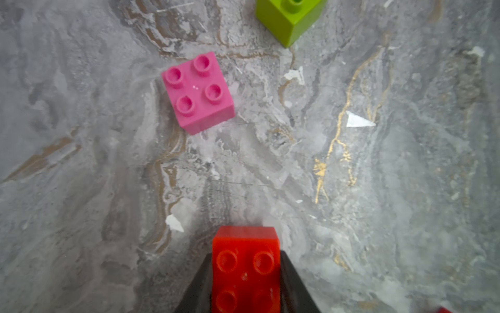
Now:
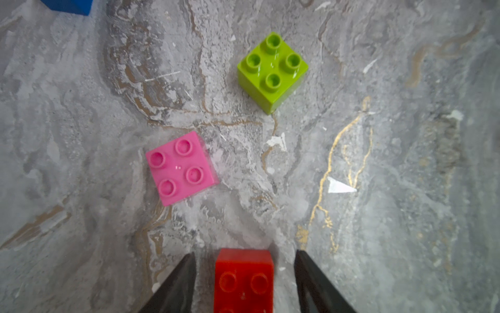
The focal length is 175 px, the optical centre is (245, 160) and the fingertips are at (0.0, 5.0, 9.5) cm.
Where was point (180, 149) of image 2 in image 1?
[199, 65]
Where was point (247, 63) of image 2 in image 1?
out of view
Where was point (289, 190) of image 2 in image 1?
[307, 123]
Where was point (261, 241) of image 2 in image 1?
[278, 174]
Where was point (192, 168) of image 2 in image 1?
[212, 85]
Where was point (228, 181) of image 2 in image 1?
[244, 114]
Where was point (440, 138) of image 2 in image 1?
[460, 73]
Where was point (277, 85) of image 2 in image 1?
[300, 1]
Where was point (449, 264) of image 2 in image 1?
[466, 198]
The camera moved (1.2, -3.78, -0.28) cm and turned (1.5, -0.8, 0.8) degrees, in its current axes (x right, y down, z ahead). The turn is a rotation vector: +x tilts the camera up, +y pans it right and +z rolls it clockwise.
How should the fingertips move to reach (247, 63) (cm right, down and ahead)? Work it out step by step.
Match in image 1: out of view, so can't triangulate
Depth by eye ~ 10.2 cm
Right of the camera ~ 0.1 cm
Down from the camera ~ -5.3 cm
Offset = (right, down, depth) - fingertips = (0.1, -5.3, 10.2) - (0.0, 5.0, 9.5) = (0.1, -10.3, 0.7) cm
Would the fingertips close on that exact spot? no
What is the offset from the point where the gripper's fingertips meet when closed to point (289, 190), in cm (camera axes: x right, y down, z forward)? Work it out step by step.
Match in image 1: (307, 123)
Lens distortion: small
With the camera's turn undone = (307, 123) rotated by (-1.5, 0.8, -0.8) degrees = (309, 127)
Disparity in y = 127 - 190 = -63 px
Pixels from centre = 127 - 160 = -33 px
Depth = (focal length * move down - pixels from centre * move ahead) / disparity = (175 * (-3.78) - (-33) * (-0.28)) / (-63) = (-661.5 - 9.24) / (-63) = -670.74 / (-63) = 10.6 cm
Right of the camera = (x - centre x) * depth / focal length = (289 - 245) * 10.6 / 175 = 2.7 cm
Down from the camera = (y - centre y) * depth / focal length = (190 - 160) * 10.6 / 175 = 1.8 cm
Offset = (right, down, depth) - fingertips = (2.7, 1.8, 10.6) - (0.0, 5.0, 9.5) = (2.7, -3.2, 1.1) cm
Would the fingertips close on that exact spot? no
